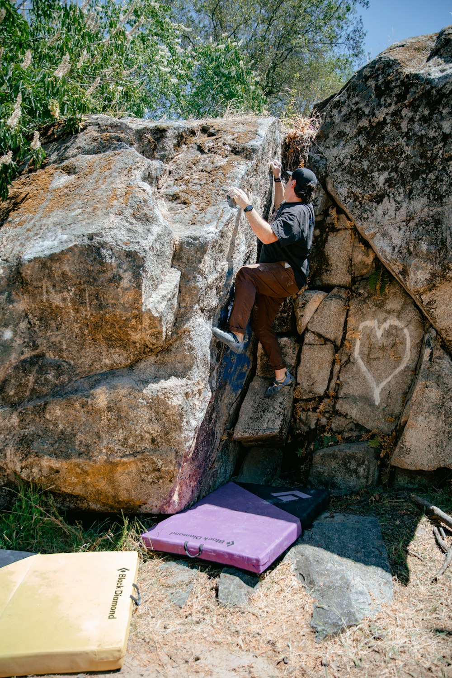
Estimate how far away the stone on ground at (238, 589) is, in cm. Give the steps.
Endpoints: (217, 584), (258, 584)
True size: about 27.2 cm
Size in the image = 258 - 217 = 41 px
Focal length: about 480 px
Depth = focal length * true size / size in the image = 480 * 27.2 / 41 = 318.4 cm
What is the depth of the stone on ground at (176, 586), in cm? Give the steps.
Endpoints: (180, 559), (180, 607)
True size: about 32.0 cm
Size in the image = 607 - 559 = 48 px
Depth = focal length * true size / size in the image = 480 * 32.0 / 48 = 320.0 cm
